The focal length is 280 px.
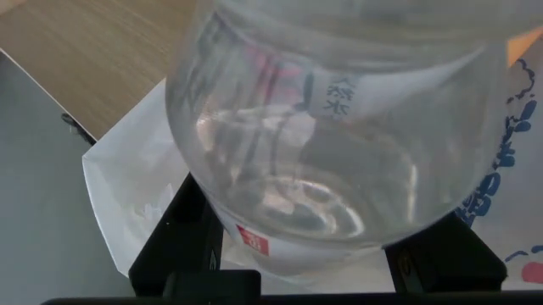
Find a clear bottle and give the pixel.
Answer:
[339, 126]

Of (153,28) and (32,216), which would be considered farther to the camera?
(32,216)

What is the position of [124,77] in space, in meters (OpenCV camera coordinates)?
(-0.151, -0.079, 0.283)

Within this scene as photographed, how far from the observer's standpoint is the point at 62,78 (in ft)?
0.960

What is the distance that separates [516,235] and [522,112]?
8.3 centimetres

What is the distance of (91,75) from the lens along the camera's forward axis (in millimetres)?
290

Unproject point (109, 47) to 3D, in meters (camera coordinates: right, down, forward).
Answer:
(-0.184, -0.122, 0.313)

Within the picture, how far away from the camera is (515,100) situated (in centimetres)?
18.1

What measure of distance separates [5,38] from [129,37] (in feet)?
0.557

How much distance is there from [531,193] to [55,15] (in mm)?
521

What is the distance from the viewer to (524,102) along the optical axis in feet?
0.577

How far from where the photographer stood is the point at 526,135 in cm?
16.7

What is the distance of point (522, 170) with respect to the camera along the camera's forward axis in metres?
0.160

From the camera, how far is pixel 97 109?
0.263m

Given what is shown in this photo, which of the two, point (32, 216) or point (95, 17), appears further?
point (32, 216)

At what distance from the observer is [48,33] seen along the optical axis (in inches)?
13.35
